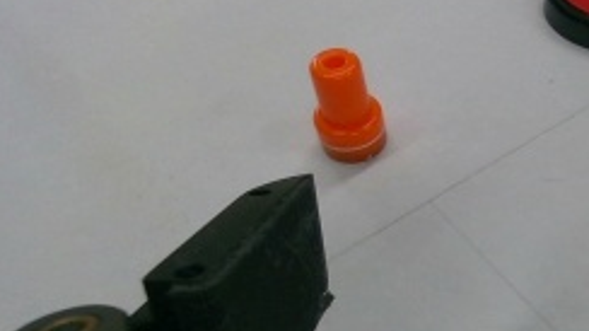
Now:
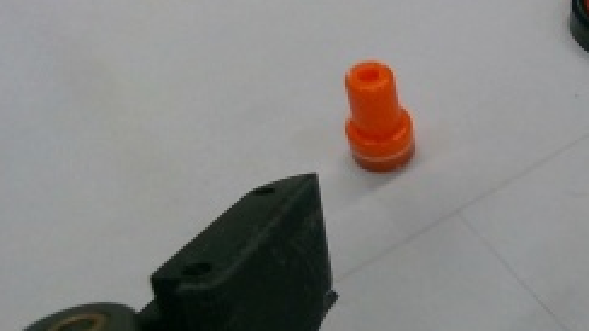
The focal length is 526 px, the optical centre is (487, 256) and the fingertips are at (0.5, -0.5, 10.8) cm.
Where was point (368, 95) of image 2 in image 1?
[334, 83]
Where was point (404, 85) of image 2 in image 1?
[372, 72]
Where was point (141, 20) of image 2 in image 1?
[102, 15]
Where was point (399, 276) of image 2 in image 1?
[371, 268]
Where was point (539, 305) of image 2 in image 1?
[515, 293]
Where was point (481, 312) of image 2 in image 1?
[456, 303]
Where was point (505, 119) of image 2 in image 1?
[479, 106]
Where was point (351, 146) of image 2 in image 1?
[320, 136]
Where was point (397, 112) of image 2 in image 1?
[365, 100]
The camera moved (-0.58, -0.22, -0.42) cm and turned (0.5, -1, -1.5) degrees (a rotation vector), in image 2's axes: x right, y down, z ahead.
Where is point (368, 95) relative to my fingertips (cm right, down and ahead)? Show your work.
In image 1: (334, 83)
Lens distortion: small
Without the rotation = (334, 83) rotated by (-0.5, 1, 1.5) degrees = (349, 85)
Shift in x = 349 - 368 = -19 px
Pixels from centre = 349 - 487 = -138 px
Depth = (focal length * move right - pixels from centre * move ahead) / shift = (526 * (-0.58) - (-138) * (-0.42)) / (-19) = (-305.08 - 57.96) / (-19) = -363.04 / (-19) = 19.1 cm
Right of the camera = (x - centre x) * depth / focal length = (368 - 487) * 19.1 / 526 = -4.3 cm
Down from the camera = (y - centre y) * depth / focal length = (95 - 256) * 19.1 / 526 = -5.8 cm
From the fingertips = (right, down, depth) - fingertips = (-4.3, -5.8, 19.1) - (0.5, -0.5, 10.8) = (-4.8, -5.3, 8.3) cm
Between the fingers? no
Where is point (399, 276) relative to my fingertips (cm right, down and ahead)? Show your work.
In image 1: (371, 268)
Lens distortion: small
Without the rotation = (371, 268) rotated by (-0.5, 1, 1.5) degrees = (380, 270)
Shift in x = 380 - 399 = -19 px
Pixels from centre = 380 - 487 = -107 px
Depth = (focal length * move right - pixels from centre * move ahead) / shift = (526 * (-0.58) - (-107) * (-0.42)) / (-19) = (-305.08 - 44.94) / (-19) = -350.02 / (-19) = 18.4 cm
Right of the camera = (x - centre x) * depth / focal length = (399 - 487) * 18.4 / 526 = -3.1 cm
Down from the camera = (y - centre y) * depth / focal length = (276 - 256) * 18.4 / 526 = 0.7 cm
From the fingertips = (right, down, depth) - fingertips = (-3.1, 0.7, 18.4) - (0.5, -0.5, 10.8) = (-3.6, 1.2, 7.6) cm
Between the fingers? no
